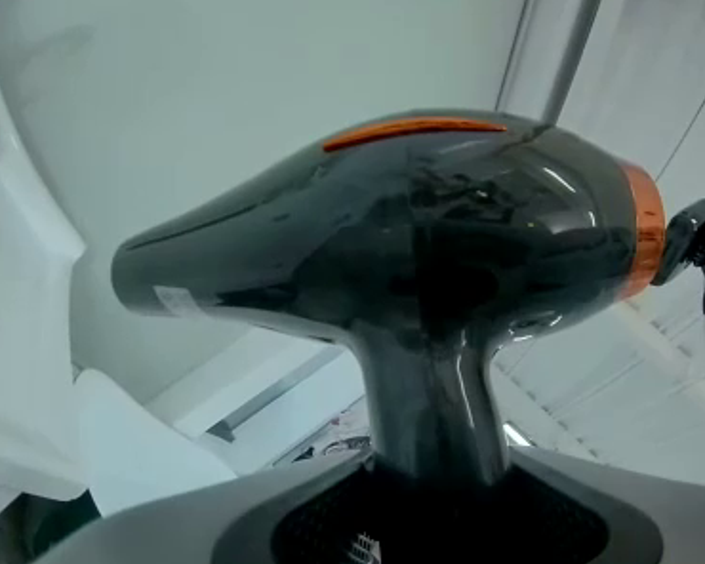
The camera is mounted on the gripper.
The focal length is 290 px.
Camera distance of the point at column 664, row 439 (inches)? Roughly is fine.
Maybe 47 in.

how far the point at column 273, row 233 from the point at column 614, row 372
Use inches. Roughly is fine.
Just about 100 in.

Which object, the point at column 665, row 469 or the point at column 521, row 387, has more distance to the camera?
The point at column 521, row 387 sits farther back.

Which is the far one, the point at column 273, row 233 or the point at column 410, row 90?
The point at column 410, row 90, by depth.

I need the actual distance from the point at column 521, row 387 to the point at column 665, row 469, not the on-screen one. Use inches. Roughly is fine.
I'd say 66 in.

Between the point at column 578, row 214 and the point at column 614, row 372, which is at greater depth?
The point at column 614, row 372 is the more distant one.

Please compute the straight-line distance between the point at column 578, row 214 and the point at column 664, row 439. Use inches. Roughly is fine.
I'd say 111 in.

